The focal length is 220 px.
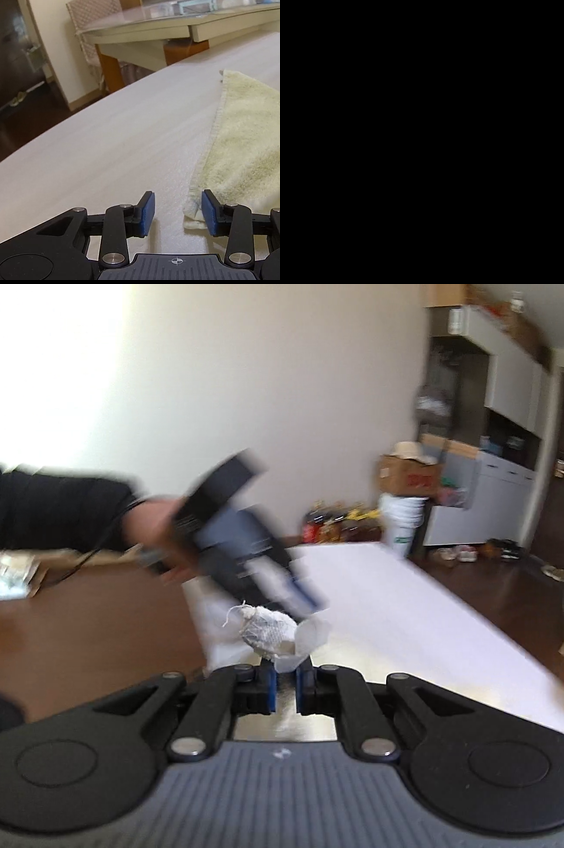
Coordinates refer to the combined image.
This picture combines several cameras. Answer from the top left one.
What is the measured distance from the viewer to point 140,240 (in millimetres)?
161

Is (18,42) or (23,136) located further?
(18,42)

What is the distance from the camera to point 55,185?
0.794ft

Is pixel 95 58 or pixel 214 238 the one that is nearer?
pixel 214 238

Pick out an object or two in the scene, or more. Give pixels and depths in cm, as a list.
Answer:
- pale yellow towel (267, 141): 19.3 cm
- light wood-grain table (118, 138): 27.7 cm
- padded chair (95, 12): 145.8 cm

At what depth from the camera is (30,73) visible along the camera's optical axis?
2695mm

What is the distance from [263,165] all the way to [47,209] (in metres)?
0.228

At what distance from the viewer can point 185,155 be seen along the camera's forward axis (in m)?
0.219

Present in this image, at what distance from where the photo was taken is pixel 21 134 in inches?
74.09

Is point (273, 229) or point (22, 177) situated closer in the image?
point (273, 229)

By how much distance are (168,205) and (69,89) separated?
182.7 cm

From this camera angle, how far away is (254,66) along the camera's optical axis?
1.114ft

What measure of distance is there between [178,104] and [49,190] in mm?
208

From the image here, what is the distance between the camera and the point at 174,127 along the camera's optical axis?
0.261 metres

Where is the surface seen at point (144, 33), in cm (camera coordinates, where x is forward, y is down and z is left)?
(46.4, -25.2, -0.3)

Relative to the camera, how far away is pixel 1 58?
2.391 meters

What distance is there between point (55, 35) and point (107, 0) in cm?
49.8

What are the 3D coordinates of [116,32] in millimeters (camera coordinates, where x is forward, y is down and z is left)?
(511, -278, 69)
